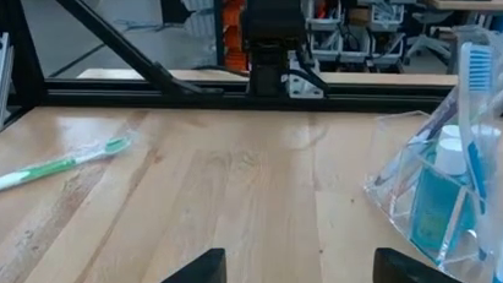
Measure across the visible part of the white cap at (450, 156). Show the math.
True size ≈ 2.7 cm
Endpoints: (450, 139), (450, 174)
Size in pixels = 174 − 139 = 35 px
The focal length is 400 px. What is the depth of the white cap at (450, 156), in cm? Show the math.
Distance from the camera = focal length × true size / size in pixels = 400 × 2.7 / 35 = 30.9 cm
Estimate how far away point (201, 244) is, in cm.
34.7
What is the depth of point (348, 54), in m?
2.067
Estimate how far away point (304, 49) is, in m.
0.586
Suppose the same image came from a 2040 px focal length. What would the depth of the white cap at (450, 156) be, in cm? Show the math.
Distance from the camera = focal length × true size / size in pixels = 2040 × 2.7 / 35 = 157.4 cm
